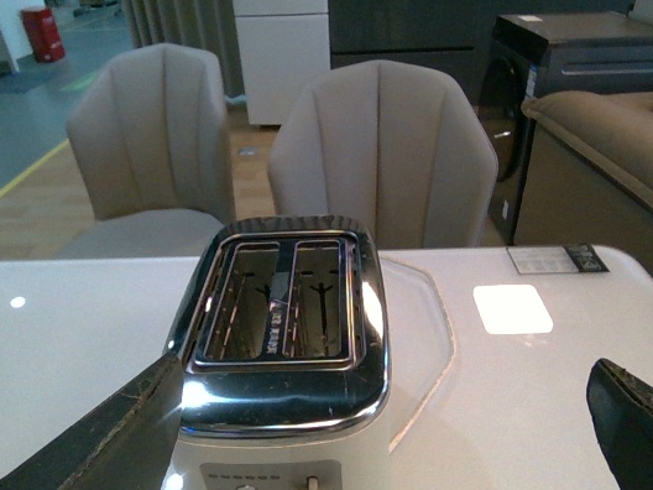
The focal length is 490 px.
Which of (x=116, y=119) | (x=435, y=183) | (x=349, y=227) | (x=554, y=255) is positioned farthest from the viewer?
(x=116, y=119)

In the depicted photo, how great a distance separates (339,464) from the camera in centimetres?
28.2

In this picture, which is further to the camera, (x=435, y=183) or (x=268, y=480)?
(x=435, y=183)

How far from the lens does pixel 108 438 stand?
7.4cm

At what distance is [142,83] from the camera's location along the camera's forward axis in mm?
1389

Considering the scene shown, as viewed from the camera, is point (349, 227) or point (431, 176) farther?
point (431, 176)

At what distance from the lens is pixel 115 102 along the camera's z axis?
1.399 meters

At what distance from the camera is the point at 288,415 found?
27.6cm

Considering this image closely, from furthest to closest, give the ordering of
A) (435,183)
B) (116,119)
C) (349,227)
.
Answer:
1. (116,119)
2. (435,183)
3. (349,227)

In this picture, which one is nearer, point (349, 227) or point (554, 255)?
point (349, 227)

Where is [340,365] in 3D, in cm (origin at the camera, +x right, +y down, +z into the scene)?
(0.9, 7.5, 30.5)

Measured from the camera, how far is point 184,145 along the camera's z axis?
1421mm

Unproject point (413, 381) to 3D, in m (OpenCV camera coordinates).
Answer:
(0.096, 0.151, 0.535)

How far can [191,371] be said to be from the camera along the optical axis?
30.7 cm

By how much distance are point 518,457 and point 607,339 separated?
0.746ft

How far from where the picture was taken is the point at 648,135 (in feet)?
3.951

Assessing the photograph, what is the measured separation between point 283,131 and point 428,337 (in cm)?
63.4

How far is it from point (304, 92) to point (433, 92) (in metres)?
0.283

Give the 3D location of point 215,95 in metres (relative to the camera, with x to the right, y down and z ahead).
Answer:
(-0.294, -0.396, 1.335)

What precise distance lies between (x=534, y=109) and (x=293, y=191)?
1.085 m

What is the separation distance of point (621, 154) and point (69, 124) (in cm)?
146.5

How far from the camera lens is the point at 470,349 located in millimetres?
577

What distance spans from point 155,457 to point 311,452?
0.206 metres
